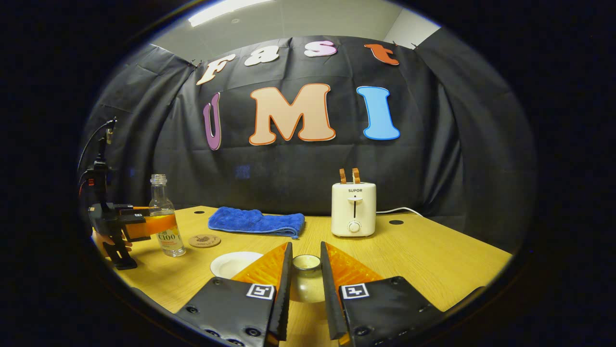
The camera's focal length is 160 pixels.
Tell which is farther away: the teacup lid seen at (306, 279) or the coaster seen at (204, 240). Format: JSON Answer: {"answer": "coaster"}
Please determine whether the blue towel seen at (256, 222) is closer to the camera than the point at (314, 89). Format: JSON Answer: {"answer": true}
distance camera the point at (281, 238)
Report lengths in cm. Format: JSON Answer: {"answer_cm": 41.6}
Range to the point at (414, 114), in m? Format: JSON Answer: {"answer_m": 0.534}
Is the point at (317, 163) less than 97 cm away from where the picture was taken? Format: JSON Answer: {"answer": true}
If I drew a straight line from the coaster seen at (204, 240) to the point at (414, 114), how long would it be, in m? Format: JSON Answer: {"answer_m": 0.952}
